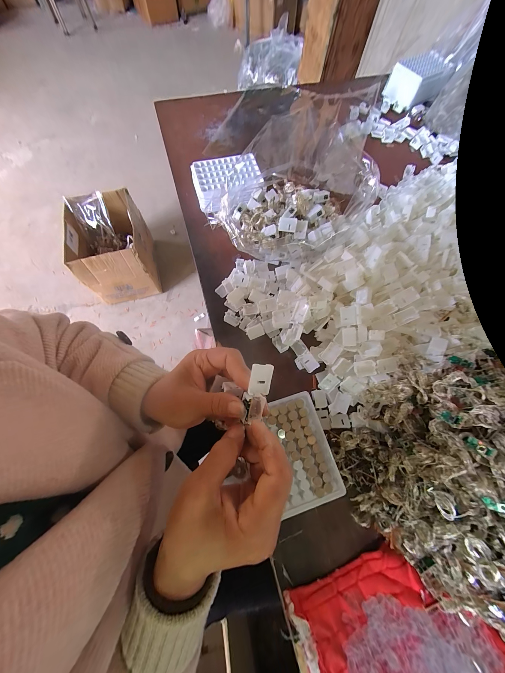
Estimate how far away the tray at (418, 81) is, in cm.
57.7
